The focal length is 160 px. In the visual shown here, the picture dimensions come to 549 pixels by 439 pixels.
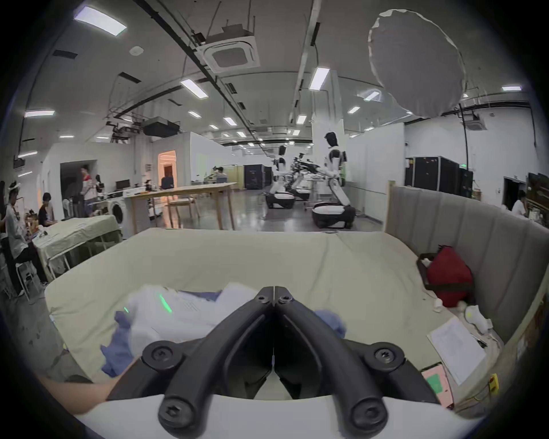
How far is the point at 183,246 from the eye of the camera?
2.858ft

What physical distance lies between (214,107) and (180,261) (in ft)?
28.646

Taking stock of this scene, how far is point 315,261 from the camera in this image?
0.710 m

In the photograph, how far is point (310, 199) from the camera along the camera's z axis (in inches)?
187.31

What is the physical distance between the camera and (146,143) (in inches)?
216.87

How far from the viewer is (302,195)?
476.4 centimetres

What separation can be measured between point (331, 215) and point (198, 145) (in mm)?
6970

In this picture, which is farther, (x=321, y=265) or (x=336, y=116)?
(x=336, y=116)

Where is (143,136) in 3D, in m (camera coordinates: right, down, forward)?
(-6.090, -3.891, 5.250)

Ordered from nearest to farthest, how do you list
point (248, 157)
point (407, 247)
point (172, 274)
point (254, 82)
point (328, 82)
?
point (172, 274) → point (407, 247) → point (328, 82) → point (254, 82) → point (248, 157)

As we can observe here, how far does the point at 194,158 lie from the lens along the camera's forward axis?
6402 millimetres

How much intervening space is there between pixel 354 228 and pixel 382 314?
89.08 inches

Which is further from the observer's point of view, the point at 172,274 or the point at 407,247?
the point at 407,247

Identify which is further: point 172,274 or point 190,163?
point 190,163

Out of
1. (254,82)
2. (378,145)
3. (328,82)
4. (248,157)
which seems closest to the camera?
(378,145)

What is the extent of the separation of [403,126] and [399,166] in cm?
65.4

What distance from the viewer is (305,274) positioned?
24.12 inches

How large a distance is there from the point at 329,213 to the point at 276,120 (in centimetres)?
766.7

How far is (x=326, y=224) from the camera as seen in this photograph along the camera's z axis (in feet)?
7.993

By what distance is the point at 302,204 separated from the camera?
442.1cm

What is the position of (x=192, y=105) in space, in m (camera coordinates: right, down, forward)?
(-4.256, -5.871, 6.305)

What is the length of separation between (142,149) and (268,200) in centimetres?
674.9

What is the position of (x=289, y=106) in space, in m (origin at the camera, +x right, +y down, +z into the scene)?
(0.787, -5.993, 7.218)
